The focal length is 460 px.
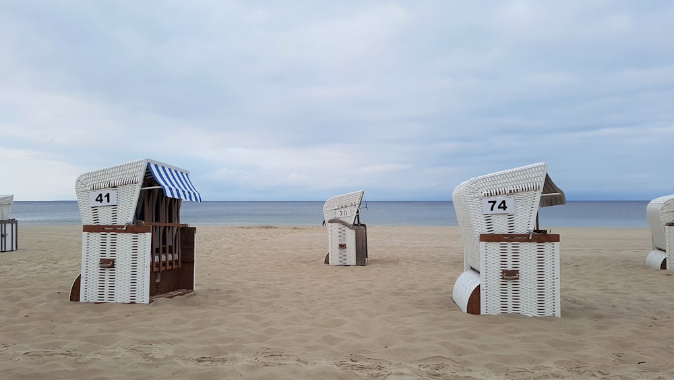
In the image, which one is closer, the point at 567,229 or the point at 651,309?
the point at 651,309

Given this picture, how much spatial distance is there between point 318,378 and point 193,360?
1091mm

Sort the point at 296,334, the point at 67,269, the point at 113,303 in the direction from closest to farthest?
the point at 296,334
the point at 113,303
the point at 67,269

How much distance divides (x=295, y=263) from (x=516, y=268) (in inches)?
249

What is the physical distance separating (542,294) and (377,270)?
460 centimetres

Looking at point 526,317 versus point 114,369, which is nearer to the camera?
point 114,369

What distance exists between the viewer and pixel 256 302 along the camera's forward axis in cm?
606

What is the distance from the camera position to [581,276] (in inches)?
340

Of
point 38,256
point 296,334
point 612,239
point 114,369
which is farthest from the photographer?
point 612,239

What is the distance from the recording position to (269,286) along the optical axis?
734cm

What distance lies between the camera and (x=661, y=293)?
6.83 m

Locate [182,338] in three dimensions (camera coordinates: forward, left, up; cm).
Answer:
(429, 145, -140)

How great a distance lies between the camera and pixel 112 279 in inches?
225

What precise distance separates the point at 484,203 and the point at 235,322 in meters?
3.05

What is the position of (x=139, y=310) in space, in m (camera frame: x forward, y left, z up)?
(5.34, 2.31, -1.41)

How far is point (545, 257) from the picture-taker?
5.04m

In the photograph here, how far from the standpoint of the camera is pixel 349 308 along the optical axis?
5.68 meters

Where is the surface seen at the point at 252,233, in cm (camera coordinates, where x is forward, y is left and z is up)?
(2233, 415, -215)

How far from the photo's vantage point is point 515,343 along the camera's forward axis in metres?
4.14

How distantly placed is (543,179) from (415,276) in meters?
4.06

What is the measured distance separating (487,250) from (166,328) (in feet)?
11.6

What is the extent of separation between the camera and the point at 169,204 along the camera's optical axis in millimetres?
6902

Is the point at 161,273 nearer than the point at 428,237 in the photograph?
Yes
